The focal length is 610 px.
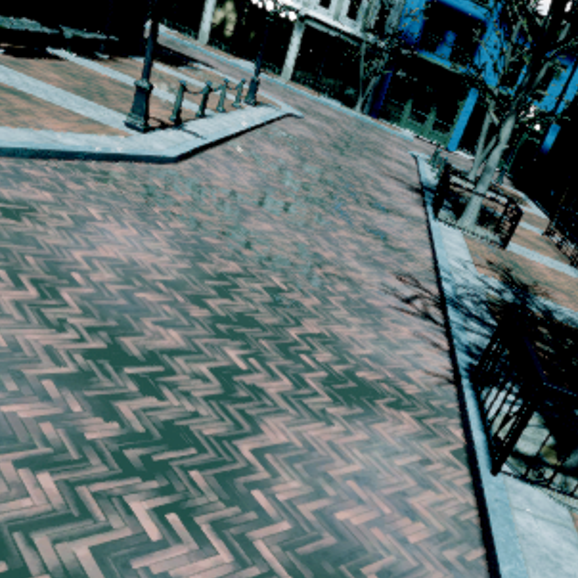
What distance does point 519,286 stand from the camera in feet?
41.9

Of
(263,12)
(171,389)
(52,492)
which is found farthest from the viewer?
(263,12)

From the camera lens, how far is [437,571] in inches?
161

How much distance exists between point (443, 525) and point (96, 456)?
8.82 feet

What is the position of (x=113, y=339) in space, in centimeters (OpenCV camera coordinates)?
(-155, 52, 587)

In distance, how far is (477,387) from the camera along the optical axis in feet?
22.4

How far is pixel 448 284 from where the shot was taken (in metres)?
10.8

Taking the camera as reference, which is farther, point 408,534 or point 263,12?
point 263,12

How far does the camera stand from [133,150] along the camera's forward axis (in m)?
11.7

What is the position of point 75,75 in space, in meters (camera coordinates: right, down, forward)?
(-4.76, -4.67, 16.43)

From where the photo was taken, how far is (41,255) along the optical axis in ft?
23.1

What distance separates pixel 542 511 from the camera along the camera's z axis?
496 cm

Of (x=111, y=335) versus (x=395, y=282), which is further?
(x=395, y=282)

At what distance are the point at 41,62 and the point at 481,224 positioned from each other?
37.8 feet

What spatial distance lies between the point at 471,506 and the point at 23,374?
3.80m

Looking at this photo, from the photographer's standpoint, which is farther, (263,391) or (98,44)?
(98,44)

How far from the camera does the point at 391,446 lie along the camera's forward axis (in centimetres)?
553

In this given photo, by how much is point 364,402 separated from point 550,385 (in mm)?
1946

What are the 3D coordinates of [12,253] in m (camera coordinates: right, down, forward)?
(-2.74, -0.26, 6.88)

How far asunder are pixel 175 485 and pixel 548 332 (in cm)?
813

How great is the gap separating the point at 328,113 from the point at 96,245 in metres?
25.8

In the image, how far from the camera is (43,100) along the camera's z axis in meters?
13.0

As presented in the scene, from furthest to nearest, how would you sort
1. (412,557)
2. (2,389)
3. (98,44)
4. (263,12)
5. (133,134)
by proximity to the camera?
(263,12) → (98,44) → (133,134) → (2,389) → (412,557)
